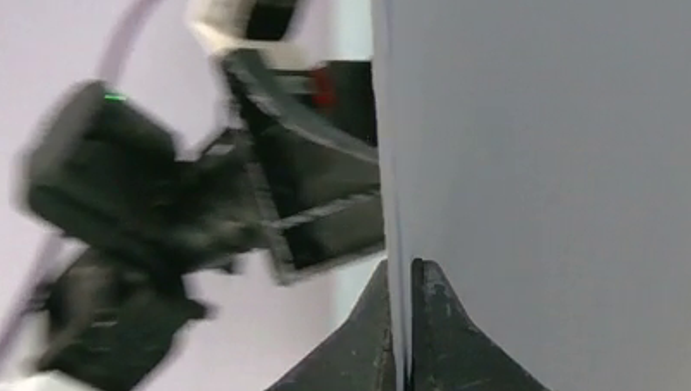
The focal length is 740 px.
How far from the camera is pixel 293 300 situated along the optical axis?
937 mm

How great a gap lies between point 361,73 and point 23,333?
0.242 metres

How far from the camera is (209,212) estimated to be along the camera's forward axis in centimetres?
38.6

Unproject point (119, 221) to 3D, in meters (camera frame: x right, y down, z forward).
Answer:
(-0.111, 0.013, 0.379)

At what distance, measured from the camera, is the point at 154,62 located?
0.839 metres

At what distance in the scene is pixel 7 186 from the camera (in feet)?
2.623

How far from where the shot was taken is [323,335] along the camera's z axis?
0.957 metres

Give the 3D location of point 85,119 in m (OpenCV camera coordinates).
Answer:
(-0.119, -0.035, 0.352)

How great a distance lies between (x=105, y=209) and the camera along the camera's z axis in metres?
0.372

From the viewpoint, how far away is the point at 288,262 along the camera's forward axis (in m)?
0.310

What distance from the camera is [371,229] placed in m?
0.305

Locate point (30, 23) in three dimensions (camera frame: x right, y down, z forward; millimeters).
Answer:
(-323, -178, 790)

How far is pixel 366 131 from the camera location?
386mm
